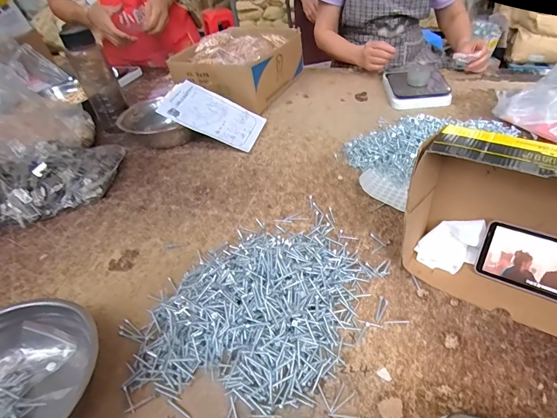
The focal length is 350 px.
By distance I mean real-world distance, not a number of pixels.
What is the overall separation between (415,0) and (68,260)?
1.16m

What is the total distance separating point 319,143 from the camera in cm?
78.3

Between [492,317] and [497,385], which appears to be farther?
[492,317]

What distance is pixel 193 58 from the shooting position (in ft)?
3.22

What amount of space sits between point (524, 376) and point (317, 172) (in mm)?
464

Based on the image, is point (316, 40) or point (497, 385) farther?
point (316, 40)

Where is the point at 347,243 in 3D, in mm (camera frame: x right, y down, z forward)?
(109, 53, 536)

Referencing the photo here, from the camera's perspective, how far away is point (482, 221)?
45.5cm

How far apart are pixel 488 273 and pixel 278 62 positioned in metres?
0.74

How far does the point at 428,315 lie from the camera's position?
42.8 cm

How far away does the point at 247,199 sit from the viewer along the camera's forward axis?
66.0 cm

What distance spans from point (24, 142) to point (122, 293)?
36.7cm

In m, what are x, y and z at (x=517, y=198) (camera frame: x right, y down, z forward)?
(0.305, -0.013, 0.417)

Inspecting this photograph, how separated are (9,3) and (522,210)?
1743 mm

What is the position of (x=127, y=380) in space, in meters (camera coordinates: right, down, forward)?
(-0.170, 0.196, 0.415)

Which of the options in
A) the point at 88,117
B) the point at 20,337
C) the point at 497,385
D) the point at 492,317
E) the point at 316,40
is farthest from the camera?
the point at 316,40

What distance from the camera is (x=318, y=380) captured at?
38.4cm

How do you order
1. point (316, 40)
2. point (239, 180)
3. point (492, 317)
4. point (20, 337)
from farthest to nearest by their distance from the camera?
point (316, 40)
point (239, 180)
point (20, 337)
point (492, 317)

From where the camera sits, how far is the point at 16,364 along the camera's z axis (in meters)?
0.45

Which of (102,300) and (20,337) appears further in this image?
(102,300)

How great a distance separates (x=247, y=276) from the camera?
44.9cm

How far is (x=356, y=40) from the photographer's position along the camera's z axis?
116.5 cm

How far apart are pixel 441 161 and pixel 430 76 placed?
54.2 cm
